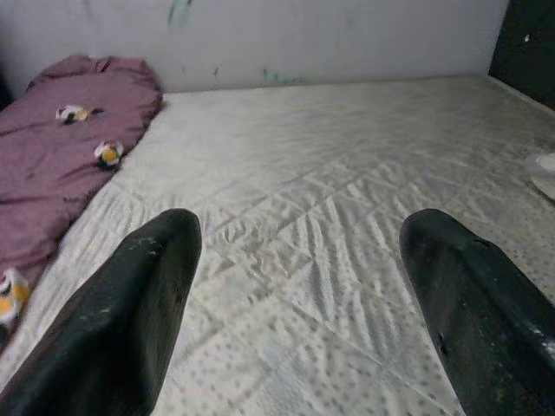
| viewer distance to the blanket located at column 61, row 156 | 86.6 centimeters |
| distant one of the spot at column 460, row 350, the spot at column 457, row 122 | The spot at column 457, row 122 |
| measured distance the spot at column 460, row 350 to the blanket located at column 61, row 156 | 99.0 centimeters |
